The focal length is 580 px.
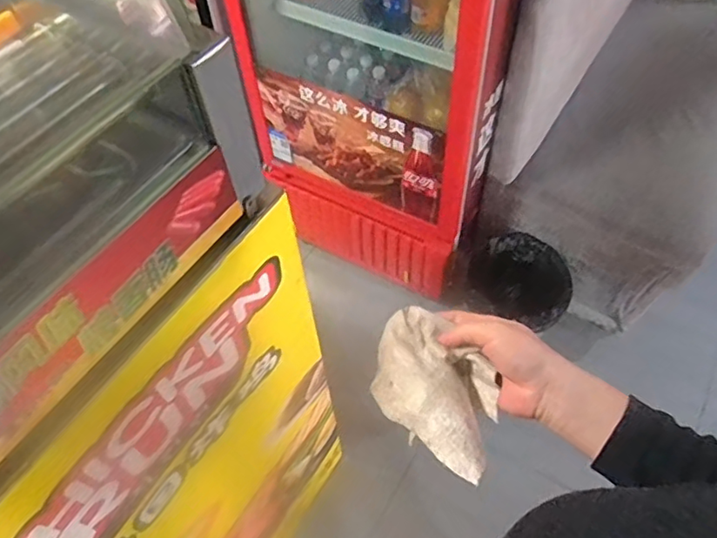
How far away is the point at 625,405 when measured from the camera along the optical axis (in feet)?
1.542

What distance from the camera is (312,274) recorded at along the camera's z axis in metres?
1.818

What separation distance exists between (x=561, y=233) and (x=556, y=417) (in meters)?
1.049

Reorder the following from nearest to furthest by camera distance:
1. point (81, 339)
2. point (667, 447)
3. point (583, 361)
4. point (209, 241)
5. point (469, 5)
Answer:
point (667, 447), point (81, 339), point (209, 241), point (469, 5), point (583, 361)

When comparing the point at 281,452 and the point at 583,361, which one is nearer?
the point at 281,452

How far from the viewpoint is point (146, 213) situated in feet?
1.828

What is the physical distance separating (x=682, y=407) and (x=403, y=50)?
1230mm

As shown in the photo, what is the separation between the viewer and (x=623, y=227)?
4.480 ft

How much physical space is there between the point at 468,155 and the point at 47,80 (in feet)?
3.173

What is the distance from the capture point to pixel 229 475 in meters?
0.982

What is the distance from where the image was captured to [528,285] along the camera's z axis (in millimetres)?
1522

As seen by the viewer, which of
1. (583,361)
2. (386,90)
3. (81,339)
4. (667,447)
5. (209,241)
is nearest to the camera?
(667,447)

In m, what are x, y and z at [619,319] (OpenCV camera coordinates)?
(0.729, 0.142, 1.632)

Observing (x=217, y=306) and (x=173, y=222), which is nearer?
(x=173, y=222)

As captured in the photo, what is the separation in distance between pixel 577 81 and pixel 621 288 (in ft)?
1.749

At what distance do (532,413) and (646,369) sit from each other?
134.0 cm

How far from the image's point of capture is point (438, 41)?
1.309m

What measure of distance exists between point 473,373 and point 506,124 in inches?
38.10

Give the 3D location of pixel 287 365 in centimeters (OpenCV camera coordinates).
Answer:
(-12.3, 16.6, 100.5)

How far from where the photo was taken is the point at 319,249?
181.2 centimetres

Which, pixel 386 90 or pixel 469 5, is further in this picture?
pixel 386 90

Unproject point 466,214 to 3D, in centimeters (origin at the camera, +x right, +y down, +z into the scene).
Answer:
(27.9, -14.0, 150.4)

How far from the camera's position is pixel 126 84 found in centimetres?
55.2
